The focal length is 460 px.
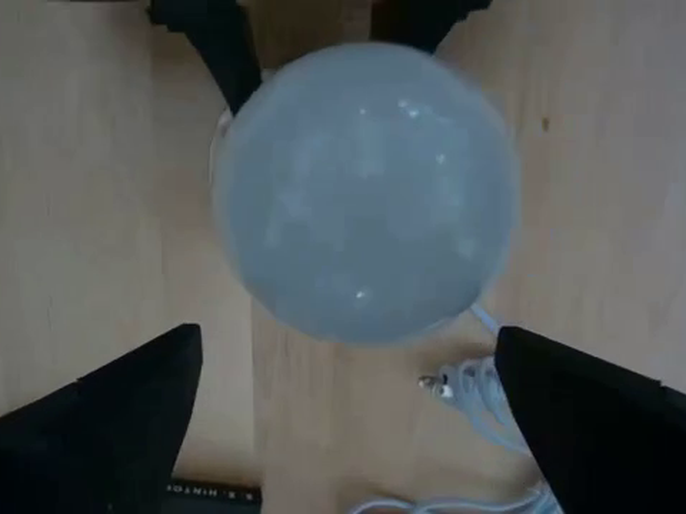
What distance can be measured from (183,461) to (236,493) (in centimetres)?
3.5

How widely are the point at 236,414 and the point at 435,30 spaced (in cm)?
21.1

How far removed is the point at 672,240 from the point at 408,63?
0.845 feet

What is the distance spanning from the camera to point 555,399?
8.9 cm

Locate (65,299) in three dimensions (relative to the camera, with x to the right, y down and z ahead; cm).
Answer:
(-14.2, 2.2, 22.5)

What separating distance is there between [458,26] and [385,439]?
0.223 meters

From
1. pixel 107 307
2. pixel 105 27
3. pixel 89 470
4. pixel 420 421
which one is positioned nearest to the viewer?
pixel 89 470

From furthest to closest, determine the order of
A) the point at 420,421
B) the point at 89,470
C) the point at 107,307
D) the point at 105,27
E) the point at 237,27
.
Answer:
the point at 420,421 > the point at 107,307 > the point at 105,27 > the point at 237,27 > the point at 89,470

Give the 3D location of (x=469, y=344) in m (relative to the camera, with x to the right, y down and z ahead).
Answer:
(0.070, 0.049, 0.268)

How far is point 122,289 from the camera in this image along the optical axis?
0.750ft

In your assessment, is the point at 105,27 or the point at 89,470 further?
the point at 105,27

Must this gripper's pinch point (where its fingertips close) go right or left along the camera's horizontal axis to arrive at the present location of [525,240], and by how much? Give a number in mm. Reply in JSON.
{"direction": "right", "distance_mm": 95}

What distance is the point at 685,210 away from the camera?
0.266 m

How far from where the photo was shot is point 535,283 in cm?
26.4

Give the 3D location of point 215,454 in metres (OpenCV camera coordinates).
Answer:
(-0.074, 0.113, 0.259)

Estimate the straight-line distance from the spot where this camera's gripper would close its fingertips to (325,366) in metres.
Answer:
0.153

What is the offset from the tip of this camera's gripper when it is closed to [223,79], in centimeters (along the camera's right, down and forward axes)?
(-4.3, -8.2, 5.2)

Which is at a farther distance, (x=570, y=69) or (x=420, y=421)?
(x=420, y=421)

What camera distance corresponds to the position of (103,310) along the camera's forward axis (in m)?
0.230

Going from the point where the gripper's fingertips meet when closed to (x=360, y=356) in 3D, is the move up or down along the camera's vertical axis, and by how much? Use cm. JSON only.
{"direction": "down", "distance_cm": 3.6}

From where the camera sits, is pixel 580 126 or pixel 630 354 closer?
pixel 580 126

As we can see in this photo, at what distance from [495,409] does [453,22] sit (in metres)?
0.213

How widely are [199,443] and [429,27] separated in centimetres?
23.4

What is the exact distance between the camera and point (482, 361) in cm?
26.9

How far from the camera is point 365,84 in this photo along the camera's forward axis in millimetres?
75

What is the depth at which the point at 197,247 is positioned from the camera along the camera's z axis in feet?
0.754

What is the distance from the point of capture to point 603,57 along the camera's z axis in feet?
0.782
